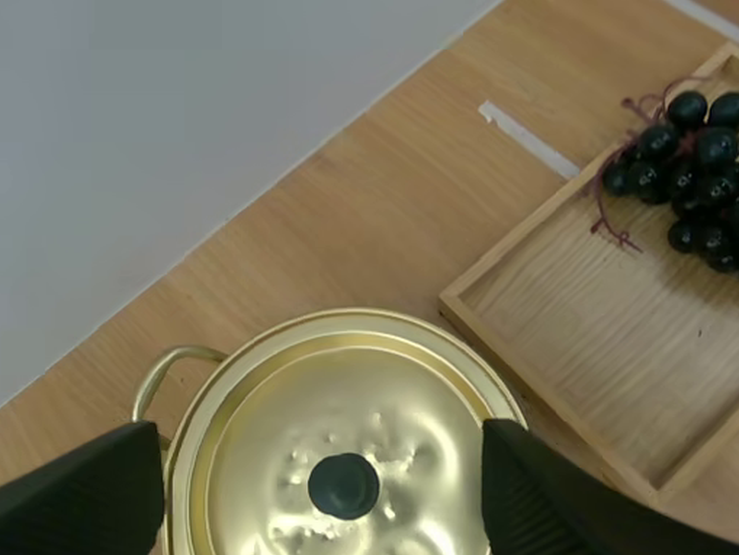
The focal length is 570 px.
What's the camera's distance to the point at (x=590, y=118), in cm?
About 38.6 cm.
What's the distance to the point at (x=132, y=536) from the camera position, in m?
About 0.102 m.
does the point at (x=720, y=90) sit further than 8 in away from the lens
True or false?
True.
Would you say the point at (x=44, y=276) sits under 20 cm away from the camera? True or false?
False.
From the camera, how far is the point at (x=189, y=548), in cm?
About 24.5 cm.
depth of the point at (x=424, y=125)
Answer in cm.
About 40.3 cm.
